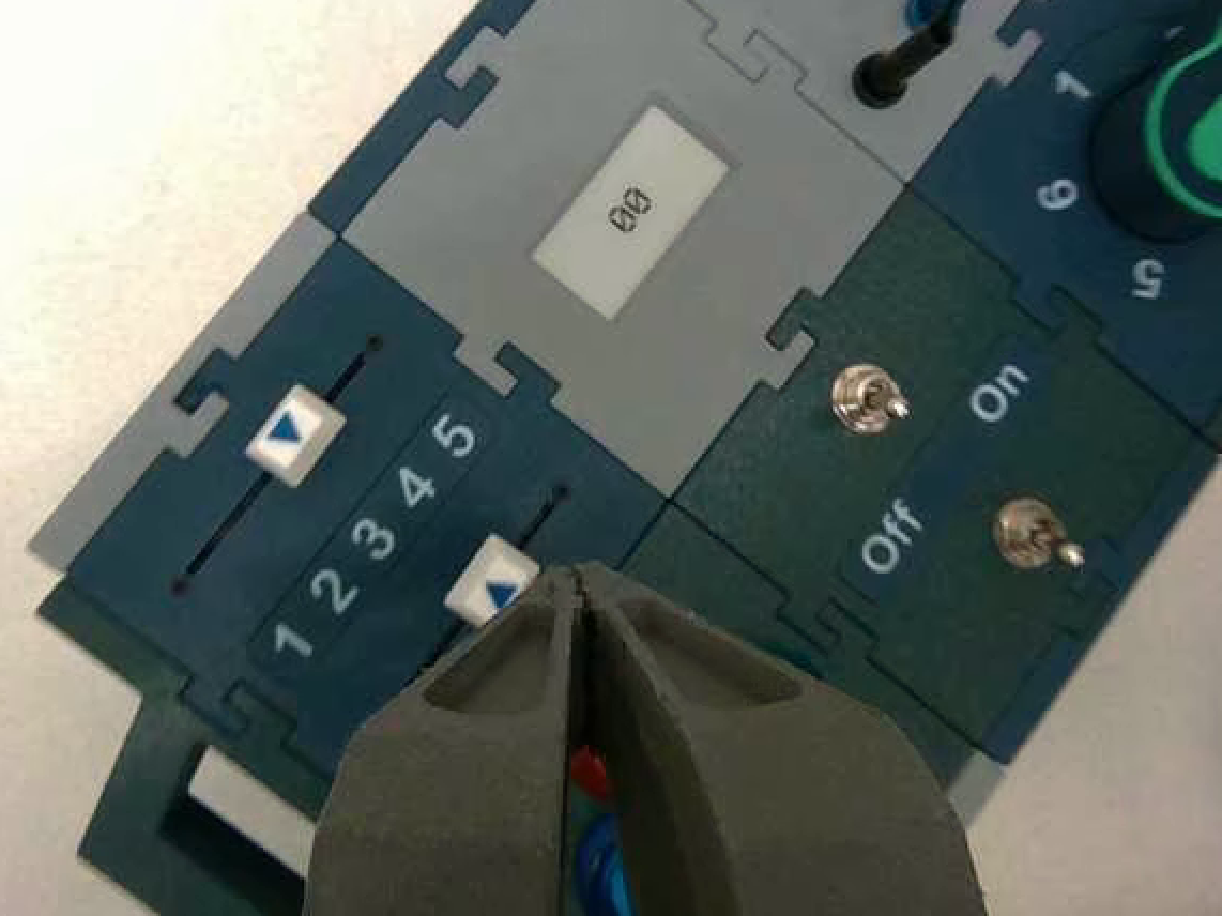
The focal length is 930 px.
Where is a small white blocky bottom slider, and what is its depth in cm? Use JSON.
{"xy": [296, 435], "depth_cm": 19.7}
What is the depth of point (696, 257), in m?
0.224
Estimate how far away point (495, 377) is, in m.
0.218
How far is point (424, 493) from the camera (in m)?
0.215
